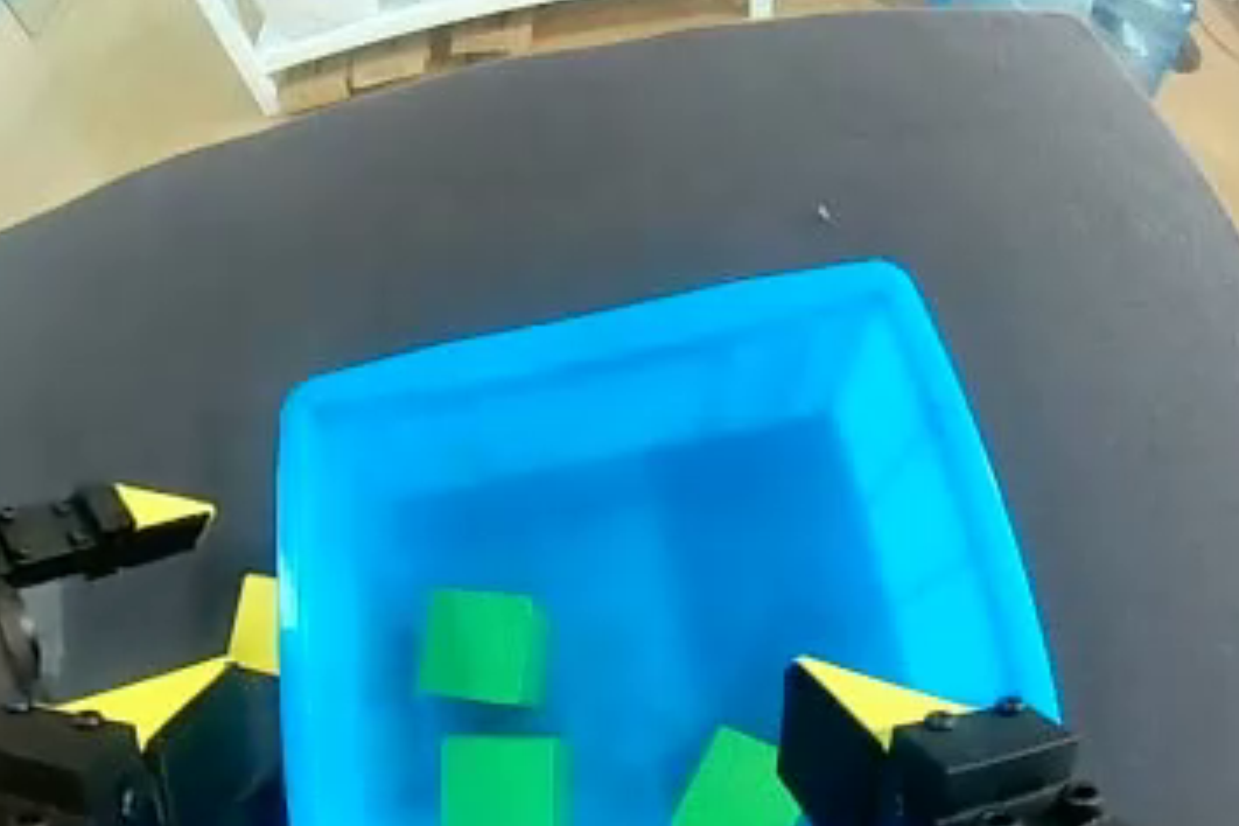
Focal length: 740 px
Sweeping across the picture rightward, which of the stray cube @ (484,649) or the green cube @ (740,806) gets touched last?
The green cube

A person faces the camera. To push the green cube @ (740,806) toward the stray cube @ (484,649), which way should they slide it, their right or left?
Right

